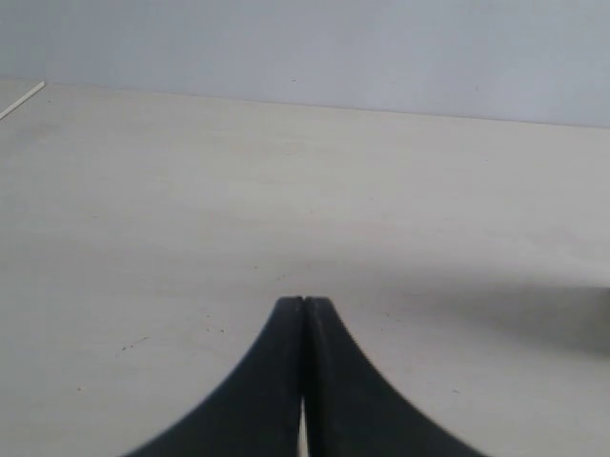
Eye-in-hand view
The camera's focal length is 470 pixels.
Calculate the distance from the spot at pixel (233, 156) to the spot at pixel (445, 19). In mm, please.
Around 316 millimeters.
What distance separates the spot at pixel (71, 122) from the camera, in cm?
57.2 centimeters or so.
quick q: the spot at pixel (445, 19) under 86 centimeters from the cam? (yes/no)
yes
